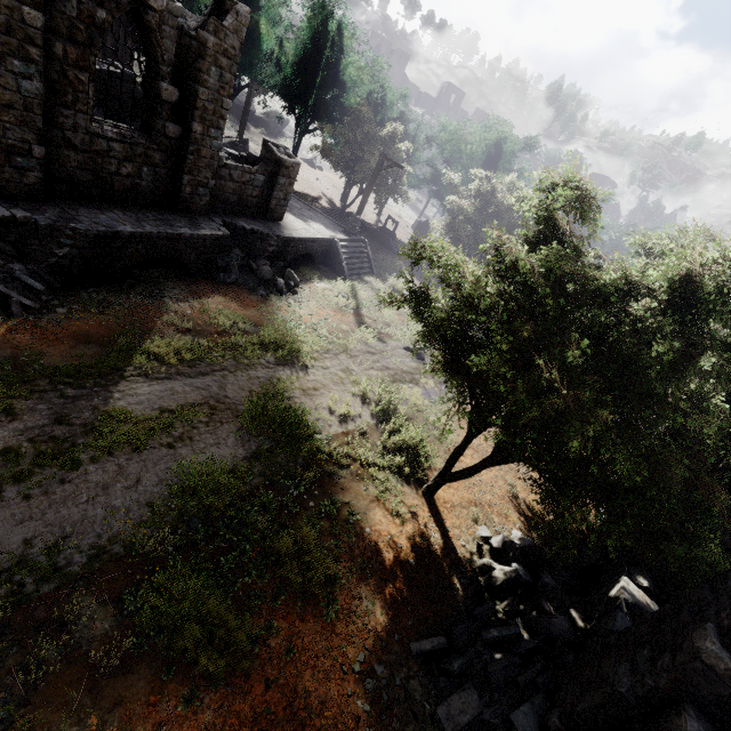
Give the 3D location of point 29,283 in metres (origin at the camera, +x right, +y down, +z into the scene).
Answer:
(-7.92, -1.92, 8.60)

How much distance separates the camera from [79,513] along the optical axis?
5488 millimetres

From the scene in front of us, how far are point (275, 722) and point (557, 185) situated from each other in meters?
8.91

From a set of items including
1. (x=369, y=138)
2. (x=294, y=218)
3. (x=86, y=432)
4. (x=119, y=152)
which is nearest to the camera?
(x=86, y=432)

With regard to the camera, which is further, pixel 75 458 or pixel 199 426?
pixel 199 426

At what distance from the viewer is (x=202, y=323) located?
1108cm

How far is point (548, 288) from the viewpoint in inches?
213

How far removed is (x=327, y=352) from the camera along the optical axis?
42.9 feet

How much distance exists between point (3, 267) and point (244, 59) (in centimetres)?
2822

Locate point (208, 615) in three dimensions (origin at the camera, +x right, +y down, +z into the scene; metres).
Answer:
(-2.18, 3.46, 5.07)

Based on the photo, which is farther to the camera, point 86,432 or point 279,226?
point 279,226

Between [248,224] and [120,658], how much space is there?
14.8 metres

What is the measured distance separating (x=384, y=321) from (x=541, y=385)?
1387cm

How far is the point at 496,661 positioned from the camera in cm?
629

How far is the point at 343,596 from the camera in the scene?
21.1ft

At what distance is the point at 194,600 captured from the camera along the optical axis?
536 centimetres

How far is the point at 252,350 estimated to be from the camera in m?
11.2

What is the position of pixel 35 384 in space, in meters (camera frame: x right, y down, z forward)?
(-6.23, 0.36, 6.91)

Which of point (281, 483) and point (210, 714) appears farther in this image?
point (281, 483)

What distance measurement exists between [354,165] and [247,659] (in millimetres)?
30441

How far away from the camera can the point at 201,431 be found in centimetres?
775

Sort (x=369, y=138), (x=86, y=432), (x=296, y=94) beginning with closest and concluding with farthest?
(x=86, y=432) → (x=369, y=138) → (x=296, y=94)

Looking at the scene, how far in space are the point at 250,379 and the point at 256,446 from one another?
2442 millimetres
